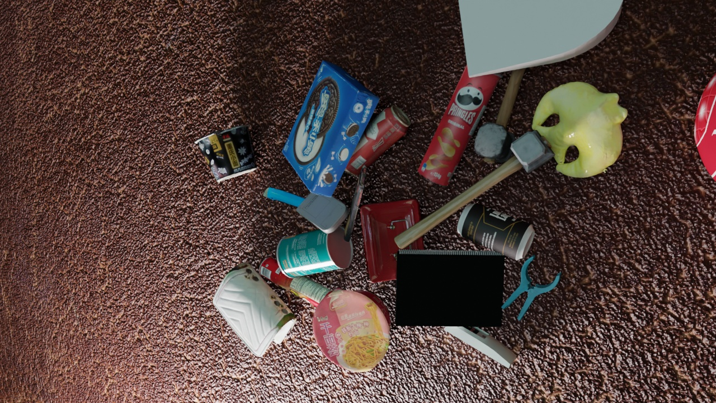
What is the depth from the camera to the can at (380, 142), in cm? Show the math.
Opposite edges: (345, 171), (407, 115)
True size across the view: about 17.6 cm
Size in the image = sqrt((407 - 345)^2 + (171 - 115)^2) = 84 px
Focal length: about 510 px
Depth = focal length * true size / size in the image = 510 * 17.6 / 84 = 106.9 cm
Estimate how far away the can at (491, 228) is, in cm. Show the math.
Opposite edges: (460, 216), (531, 245)
True size across the view: about 14.4 cm
Size in the image = sqrt((531 - 460)^2 + (245 - 216)^2) = 77 px
Depth = focal length * true size / size in the image = 510 * 14.4 / 77 = 95.4 cm
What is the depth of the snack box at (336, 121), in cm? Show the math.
Opposite edges: (352, 77), (301, 180)
True size across the view: about 24.7 cm
Size in the image = sqrt((352 - 301)^2 + (180 - 77)^2) = 115 px
Depth = focal length * true size / size in the image = 510 * 24.7 / 115 = 109.5 cm
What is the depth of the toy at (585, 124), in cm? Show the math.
Opposite edges: (579, 81), (579, 177)
True size across the view: about 16.4 cm
Size in the image = 177 - 81 = 96 px
Depth = focal length * true size / size in the image = 510 * 16.4 / 96 = 87.1 cm
